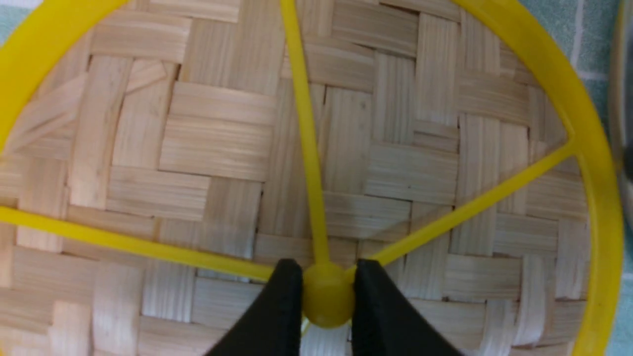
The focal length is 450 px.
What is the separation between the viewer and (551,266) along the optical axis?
0.493 feet

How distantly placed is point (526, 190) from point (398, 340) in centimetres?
9.0

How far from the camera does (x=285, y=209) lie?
124 mm

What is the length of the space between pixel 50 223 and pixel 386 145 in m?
0.10

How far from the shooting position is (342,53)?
0.439ft

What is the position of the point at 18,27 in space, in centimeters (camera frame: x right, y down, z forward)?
(-8.6, -4.5, 12.8)

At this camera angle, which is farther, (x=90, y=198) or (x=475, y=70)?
(x=475, y=70)

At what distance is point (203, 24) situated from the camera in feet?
0.42

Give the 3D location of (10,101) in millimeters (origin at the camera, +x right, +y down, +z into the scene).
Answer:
(-88, -24, 127)

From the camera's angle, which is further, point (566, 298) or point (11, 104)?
point (566, 298)

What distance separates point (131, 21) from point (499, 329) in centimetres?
14.7

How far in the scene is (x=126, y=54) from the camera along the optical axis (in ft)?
0.42

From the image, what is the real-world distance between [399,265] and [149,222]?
72 millimetres

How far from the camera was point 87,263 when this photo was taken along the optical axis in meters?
0.12

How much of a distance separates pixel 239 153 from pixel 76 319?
0.06 meters

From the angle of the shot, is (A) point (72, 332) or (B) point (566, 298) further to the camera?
(B) point (566, 298)

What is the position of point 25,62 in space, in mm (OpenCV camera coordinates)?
(-84, -35, 128)

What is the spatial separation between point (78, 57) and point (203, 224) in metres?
0.06

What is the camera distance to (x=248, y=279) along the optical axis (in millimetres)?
123

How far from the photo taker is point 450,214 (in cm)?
13.5

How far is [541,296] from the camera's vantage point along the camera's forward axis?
14.9 cm
